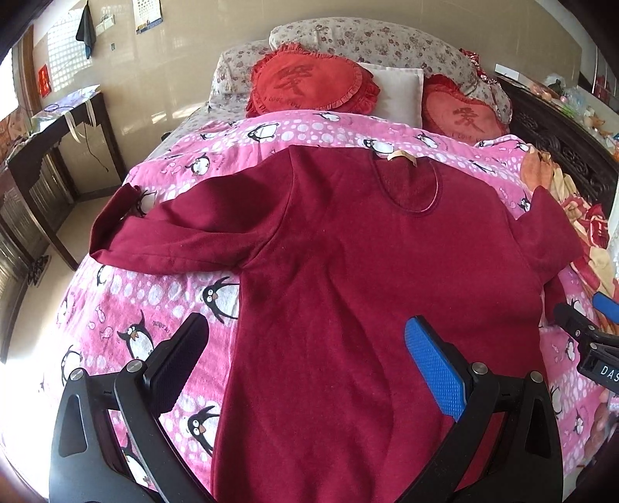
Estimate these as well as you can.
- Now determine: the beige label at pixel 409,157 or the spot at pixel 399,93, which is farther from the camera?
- The spot at pixel 399,93 is farther.
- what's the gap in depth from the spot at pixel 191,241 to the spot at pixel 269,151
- 101 millimeters, approximately.
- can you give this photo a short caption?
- long-sleeved top spread out on a bed
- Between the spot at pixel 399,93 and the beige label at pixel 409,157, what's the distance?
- Somewhere around 541 millimeters.
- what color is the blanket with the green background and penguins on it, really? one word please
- pink
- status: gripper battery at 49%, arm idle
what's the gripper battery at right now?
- it's at 49%
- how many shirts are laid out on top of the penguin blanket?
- there's one shirt laid out on it.
